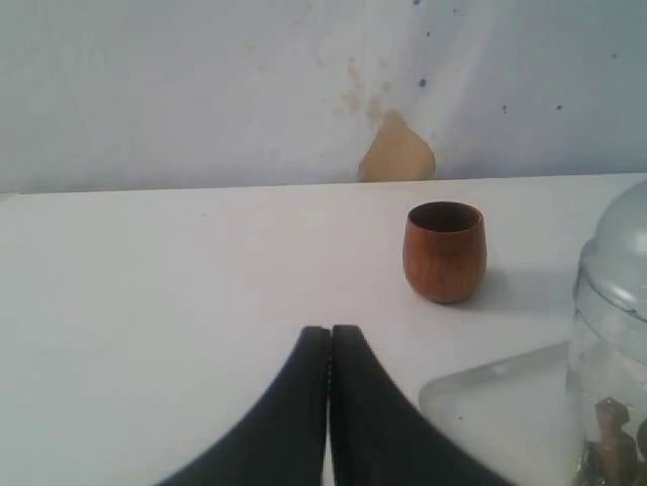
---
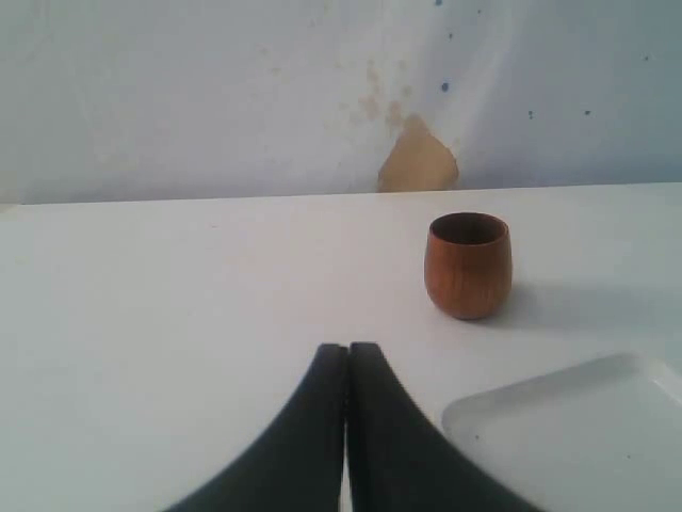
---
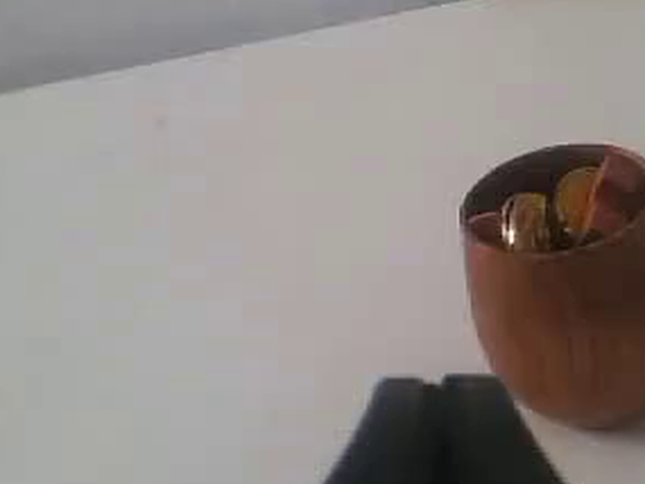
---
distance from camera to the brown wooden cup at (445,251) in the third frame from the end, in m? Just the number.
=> 0.412
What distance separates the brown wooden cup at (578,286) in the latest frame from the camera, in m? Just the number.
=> 0.331
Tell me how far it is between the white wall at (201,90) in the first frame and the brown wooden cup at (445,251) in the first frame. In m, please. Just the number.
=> 0.411
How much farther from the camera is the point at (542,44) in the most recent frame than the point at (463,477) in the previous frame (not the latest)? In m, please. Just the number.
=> 0.568
